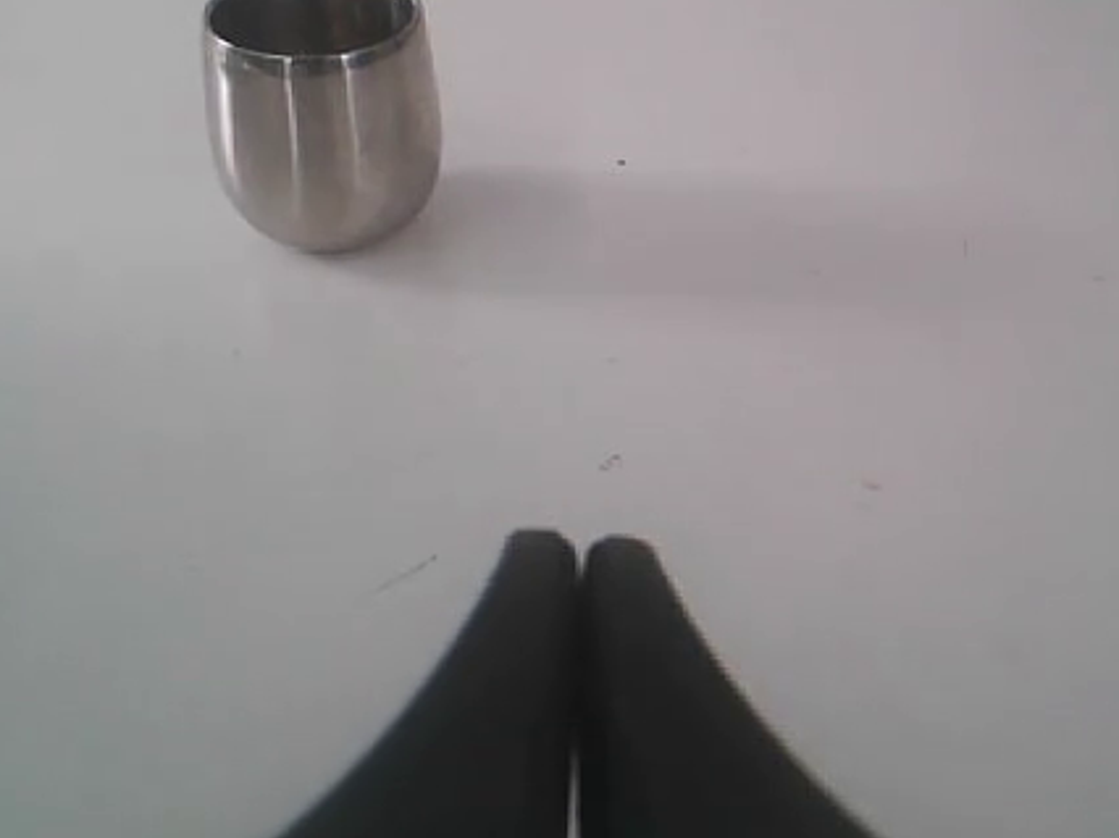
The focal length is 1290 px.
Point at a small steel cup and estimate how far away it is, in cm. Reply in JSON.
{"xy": [300, 119], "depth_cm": 39.4}
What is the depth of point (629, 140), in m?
0.500
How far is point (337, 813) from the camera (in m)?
0.072
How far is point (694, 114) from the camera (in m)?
0.517
